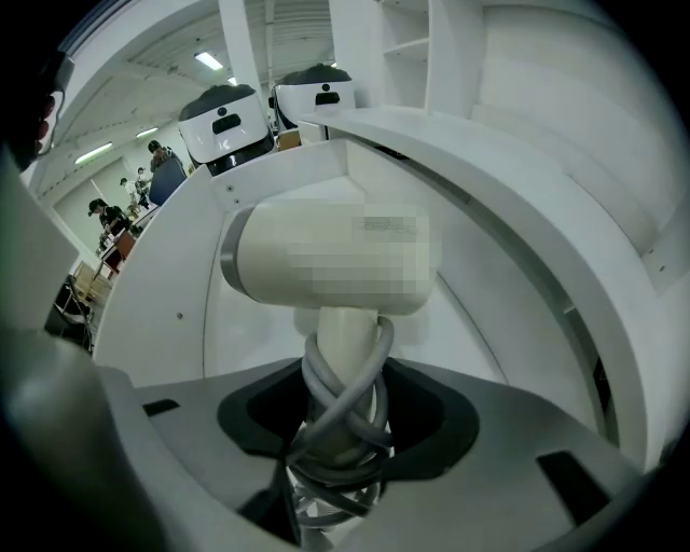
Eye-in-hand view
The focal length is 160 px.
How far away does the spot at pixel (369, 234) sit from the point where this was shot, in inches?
2.9
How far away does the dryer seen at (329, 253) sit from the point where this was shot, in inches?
2.9
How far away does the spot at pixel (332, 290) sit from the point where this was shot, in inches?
3.1
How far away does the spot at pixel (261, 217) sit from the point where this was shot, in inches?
3.3
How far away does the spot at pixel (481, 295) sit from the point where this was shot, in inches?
4.6
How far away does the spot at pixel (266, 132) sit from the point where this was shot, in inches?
29.7
